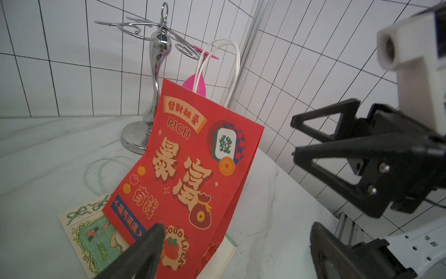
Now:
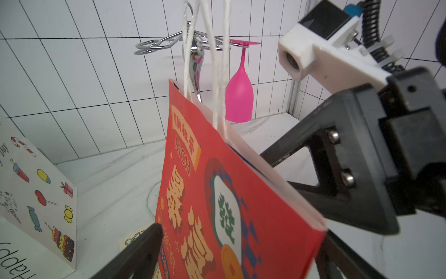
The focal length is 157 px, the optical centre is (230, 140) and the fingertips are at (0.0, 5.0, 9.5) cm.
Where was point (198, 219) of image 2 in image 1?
[197, 160]
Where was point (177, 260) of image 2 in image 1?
[164, 200]
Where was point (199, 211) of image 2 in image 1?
[199, 154]
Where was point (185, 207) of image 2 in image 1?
[181, 160]
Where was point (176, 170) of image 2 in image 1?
[167, 140]
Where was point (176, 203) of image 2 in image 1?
[167, 162]
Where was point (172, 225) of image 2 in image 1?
[160, 179]
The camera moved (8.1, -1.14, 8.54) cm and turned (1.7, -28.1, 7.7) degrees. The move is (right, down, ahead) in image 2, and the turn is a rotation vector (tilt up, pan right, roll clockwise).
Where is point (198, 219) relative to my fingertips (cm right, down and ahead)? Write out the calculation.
Match in image 1: (197, 160)
Lens distortion: small
Without the rotation = (197, 160) rotated by (-1.7, 28.1, -7.7) degrees = (279, 164)
Disparity in x = 279 - 198 = 81 px
Pixels from centre = 279 - 230 = 49 px
Depth = (focal length * move right - pixels from centre * move ahead) / disparity = (157 * 8.1 - 49 * 8.54) / 81 = (1271.7 - 418.46) / 81 = 853.24 / 81 = 10.5 cm
Right of the camera: about -2.2 cm
Down from the camera: about 5.0 cm
From the fingertips = (right, down, depth) - fingertips = (-2.2, 5.0, 10.5) - (0.0, 5.0, 9.5) = (-2.2, 0.0, 1.0) cm
Between the fingers? maybe
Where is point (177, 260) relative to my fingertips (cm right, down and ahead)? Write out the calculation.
Match in image 1: (164, 200)
Lens distortion: small
Without the rotation = (164, 200) rotated by (-1.7, 28.1, -7.7) degrees = (252, 204)
Disparity in x = 252 - 177 = 75 px
Pixels from centre = 252 - 230 = 22 px
Depth = (focal length * move right - pixels from centre * move ahead) / disparity = (157 * 8.1 - 22 * 8.54) / 75 = (1271.7 - 187.88) / 75 = 1083.82 / 75 = 14.5 cm
Right of the camera: about -5.0 cm
Down from the camera: about 10.4 cm
From the fingertips = (right, down, depth) - fingertips = (-5.0, 10.4, 14.5) - (0.0, 5.0, 9.5) = (-5.0, 5.4, 5.0) cm
Between the fingers? no
